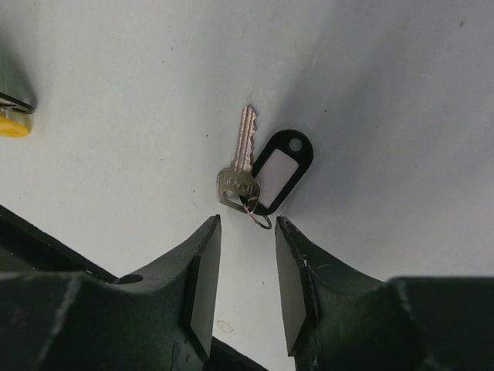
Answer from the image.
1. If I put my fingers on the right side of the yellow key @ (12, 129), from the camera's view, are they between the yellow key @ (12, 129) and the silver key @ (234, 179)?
Yes
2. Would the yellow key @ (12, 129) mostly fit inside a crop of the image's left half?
Yes
